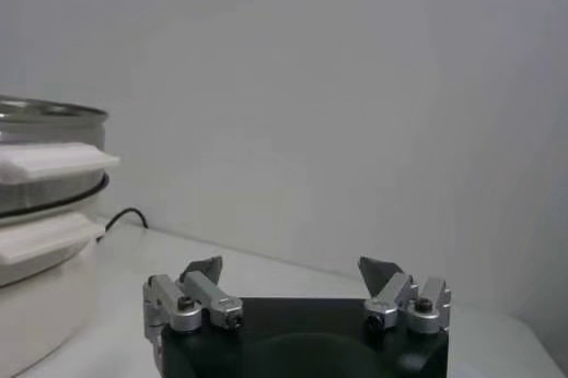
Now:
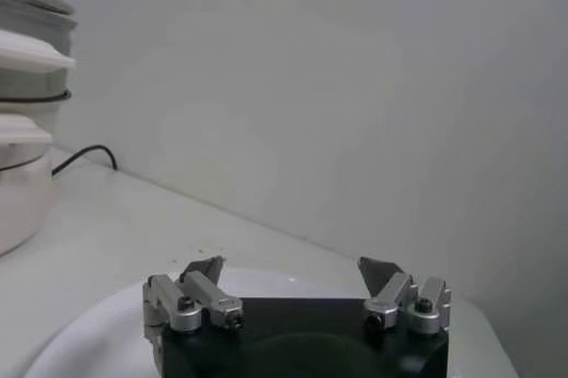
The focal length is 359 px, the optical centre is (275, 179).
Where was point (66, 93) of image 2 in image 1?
[104, 177]
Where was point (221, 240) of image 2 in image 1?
[260, 288]
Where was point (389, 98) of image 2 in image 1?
[401, 129]
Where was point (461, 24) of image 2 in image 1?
[460, 51]
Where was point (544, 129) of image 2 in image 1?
[559, 139]
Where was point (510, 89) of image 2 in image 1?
[519, 105]
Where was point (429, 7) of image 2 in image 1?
[427, 39]
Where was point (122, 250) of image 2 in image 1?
hidden
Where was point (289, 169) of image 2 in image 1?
[314, 208]
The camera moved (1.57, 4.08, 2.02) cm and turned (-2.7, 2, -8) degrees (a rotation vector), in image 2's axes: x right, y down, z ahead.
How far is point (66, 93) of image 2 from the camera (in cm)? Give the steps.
In image 1: (104, 177)
Lens distortion: small
Without the rotation = (104, 177) rotated by (2.7, -2, 8) degrees = (91, 135)
Disparity in y = 135 - 93 = 42 px
Pixels from centre = 135 - 179 = -44 px
Depth = (focal length × move down - pixels from centre × move ahead) / disparity = (359 × 4.08 - (-44) × 2.02) / 42 = (1464.72 - (-88.88)) / 42 = 1553.6 / 42 = 37.0 cm
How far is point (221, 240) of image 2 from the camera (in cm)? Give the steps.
In image 1: (260, 288)
Lens distortion: small
Without the rotation = (260, 288) rotated by (2.7, -2, 8) degrees = (234, 266)
Disparity in y = 266 - 240 = 26 px
Pixels from centre = 266 - 179 = 87 px
Depth = (focal length × move down - pixels from centre × move ahead) / disparity = (359 × 4.08 - 87 × 2.02) / 26 = (1464.72 - 175.74) / 26 = 1288.98 / 26 = 49.6 cm
